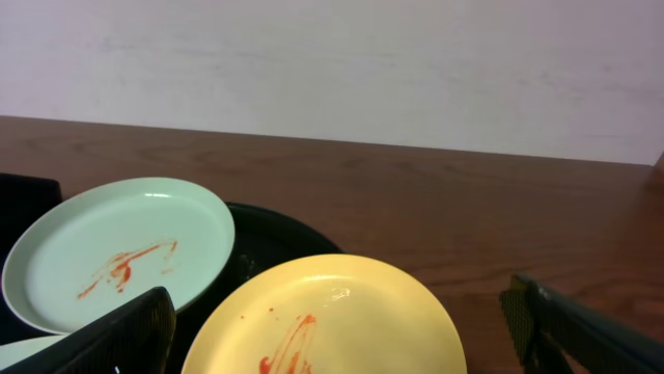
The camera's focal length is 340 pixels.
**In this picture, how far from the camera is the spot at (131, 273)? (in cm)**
About 29.8 cm

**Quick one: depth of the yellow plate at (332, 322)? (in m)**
About 0.264 m

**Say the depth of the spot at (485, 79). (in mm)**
About 557 mm

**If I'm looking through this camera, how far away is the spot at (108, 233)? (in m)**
About 0.330 m

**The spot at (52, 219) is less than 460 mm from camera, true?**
Yes

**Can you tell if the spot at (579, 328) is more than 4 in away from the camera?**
No

